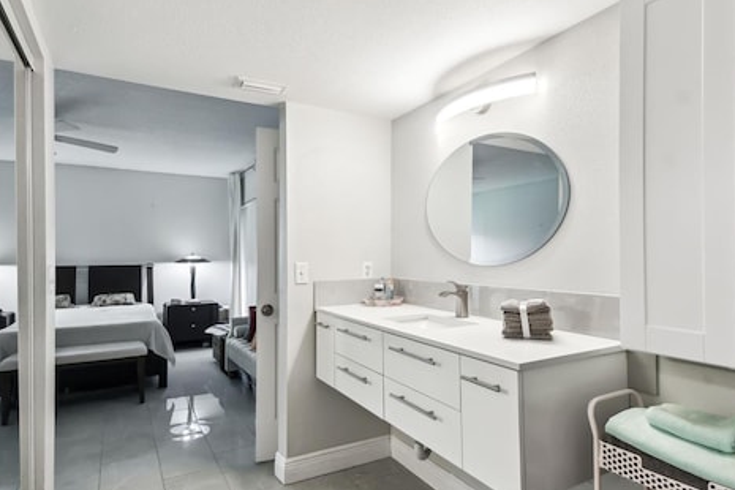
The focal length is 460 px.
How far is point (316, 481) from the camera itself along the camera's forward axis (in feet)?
8.73

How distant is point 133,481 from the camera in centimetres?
265

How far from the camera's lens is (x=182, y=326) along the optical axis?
6.38 meters

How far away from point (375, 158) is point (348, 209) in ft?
1.30

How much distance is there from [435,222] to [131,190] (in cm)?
554

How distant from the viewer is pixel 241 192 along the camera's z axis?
6.82 m

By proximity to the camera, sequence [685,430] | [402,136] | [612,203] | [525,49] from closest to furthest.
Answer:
1. [685,430]
2. [612,203]
3. [525,49]
4. [402,136]

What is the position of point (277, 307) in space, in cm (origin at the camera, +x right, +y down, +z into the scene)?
(-57, 40, 297)

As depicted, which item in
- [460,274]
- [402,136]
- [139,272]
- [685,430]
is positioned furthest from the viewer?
[139,272]

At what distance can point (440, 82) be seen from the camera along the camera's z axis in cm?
244

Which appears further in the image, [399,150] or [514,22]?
[399,150]

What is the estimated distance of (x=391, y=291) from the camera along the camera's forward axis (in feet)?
9.31

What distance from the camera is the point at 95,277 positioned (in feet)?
20.6

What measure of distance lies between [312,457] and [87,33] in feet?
7.92

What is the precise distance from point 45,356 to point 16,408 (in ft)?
0.72

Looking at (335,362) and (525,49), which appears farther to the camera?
(335,362)

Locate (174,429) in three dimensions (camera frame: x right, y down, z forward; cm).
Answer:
(-144, 138, 345)

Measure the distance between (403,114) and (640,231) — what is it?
6.14ft

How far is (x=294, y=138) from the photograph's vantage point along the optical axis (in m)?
2.76

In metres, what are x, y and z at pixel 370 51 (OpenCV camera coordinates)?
(0.02, -0.87, 2.11)

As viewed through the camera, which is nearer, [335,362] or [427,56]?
[427,56]

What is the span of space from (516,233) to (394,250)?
104cm

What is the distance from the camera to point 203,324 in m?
6.51
